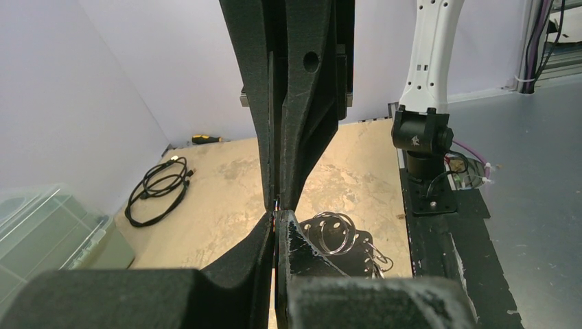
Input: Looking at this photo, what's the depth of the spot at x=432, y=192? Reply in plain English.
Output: As far as I can tell, the spot at x=432, y=192 is 508 millimetres from the camera.
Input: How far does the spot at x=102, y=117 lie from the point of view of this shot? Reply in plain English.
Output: From the lens, the spot at x=102, y=117 is about 788 millimetres away.
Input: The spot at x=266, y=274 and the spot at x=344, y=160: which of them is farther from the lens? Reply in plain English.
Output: Seen from the camera, of the spot at x=266, y=274 and the spot at x=344, y=160 the further one is the spot at x=344, y=160.
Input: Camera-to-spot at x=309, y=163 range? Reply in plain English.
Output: The spot at x=309, y=163 is at a depth of 176 millimetres.
